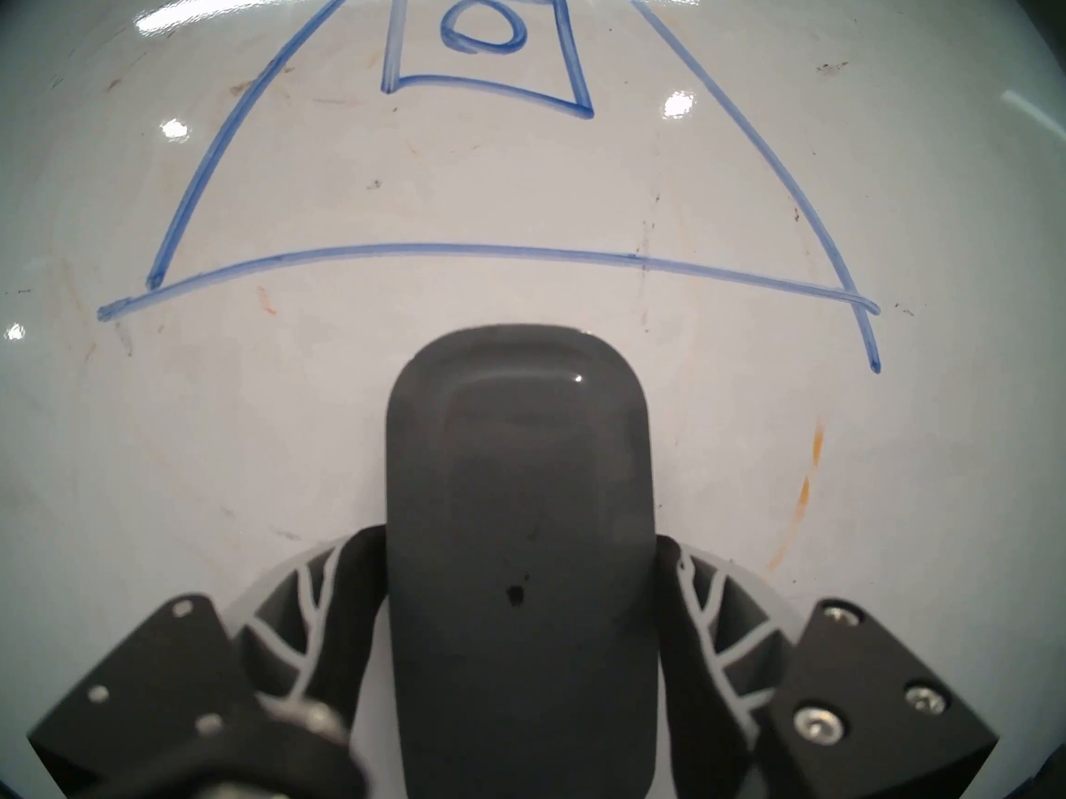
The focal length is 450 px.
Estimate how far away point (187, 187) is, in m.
0.114
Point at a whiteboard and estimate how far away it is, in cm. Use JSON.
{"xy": [814, 190], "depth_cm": 13.2}
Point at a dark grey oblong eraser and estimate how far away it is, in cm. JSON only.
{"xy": [519, 475], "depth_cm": 9.4}
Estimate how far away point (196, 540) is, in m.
0.108
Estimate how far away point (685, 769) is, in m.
0.066
